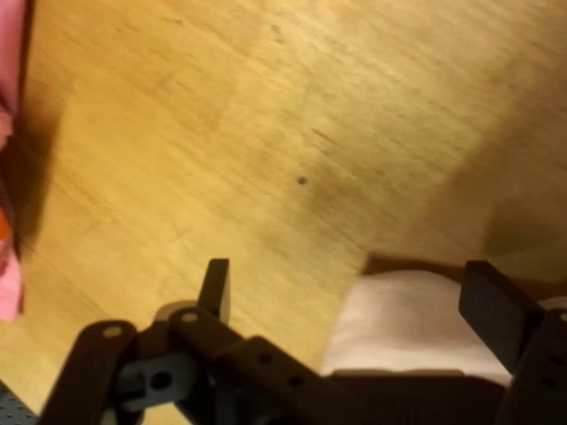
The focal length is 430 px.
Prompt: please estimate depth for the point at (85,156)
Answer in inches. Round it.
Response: roughly 10 in

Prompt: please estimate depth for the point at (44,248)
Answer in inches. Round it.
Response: roughly 12 in

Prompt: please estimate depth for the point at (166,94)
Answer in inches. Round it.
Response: roughly 9 in

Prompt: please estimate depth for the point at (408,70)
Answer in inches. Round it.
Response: roughly 7 in

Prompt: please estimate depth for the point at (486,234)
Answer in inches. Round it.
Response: roughly 7 in

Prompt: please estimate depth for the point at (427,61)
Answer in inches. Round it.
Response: roughly 7 in

